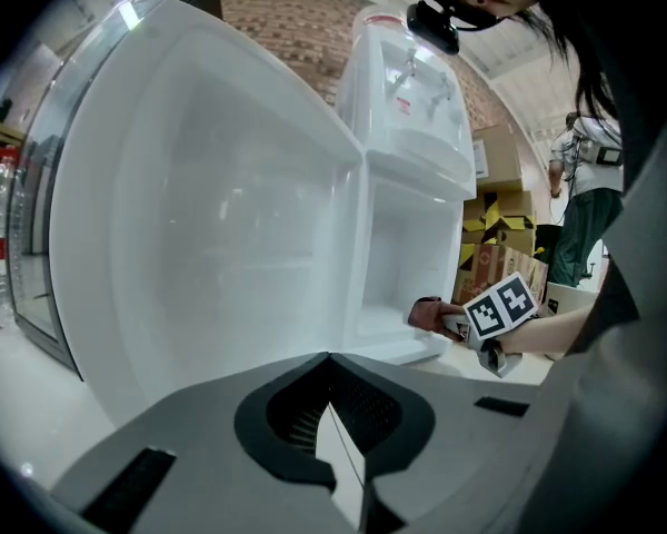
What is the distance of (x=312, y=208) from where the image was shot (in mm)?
204

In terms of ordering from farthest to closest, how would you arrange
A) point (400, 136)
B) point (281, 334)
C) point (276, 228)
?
point (400, 136) → point (281, 334) → point (276, 228)

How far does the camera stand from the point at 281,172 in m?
0.158

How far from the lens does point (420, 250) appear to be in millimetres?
442

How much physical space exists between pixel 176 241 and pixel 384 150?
28.5 centimetres

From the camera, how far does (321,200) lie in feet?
0.702

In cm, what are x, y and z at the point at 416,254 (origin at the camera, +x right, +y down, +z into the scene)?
(23.9, -3.8, 45.7)

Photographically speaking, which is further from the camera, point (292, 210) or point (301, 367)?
point (292, 210)

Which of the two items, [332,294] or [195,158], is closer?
[195,158]

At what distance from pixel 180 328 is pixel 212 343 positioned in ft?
0.110

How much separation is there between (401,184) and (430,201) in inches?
3.65

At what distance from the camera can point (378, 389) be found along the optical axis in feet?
0.201

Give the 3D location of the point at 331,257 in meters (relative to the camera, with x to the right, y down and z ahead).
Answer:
(-0.002, -0.014, 0.244)

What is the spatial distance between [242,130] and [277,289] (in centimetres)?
16.1

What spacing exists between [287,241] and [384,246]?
1.214ft

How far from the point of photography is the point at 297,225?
189 millimetres

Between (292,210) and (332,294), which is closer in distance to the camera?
(292,210)

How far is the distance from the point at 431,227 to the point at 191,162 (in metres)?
0.483

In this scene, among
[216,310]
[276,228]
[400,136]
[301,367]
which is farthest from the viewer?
[400,136]

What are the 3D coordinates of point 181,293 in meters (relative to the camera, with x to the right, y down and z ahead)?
(-0.116, 0.020, 0.101)

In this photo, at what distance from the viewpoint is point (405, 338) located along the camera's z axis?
34.6 centimetres

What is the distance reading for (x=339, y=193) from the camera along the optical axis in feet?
0.763

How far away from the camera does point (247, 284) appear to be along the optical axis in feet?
0.488
